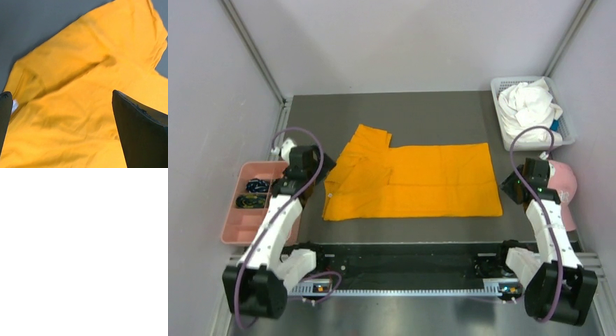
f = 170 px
From the wrist camera, does the orange cloth at column 93, row 78 show up left or right of the gripper?
The orange cloth at column 93, row 78? right.
find the forward offset of the orange cloth at column 93, row 78 from the fingertips along the tool axis
Something like 11.4 cm.
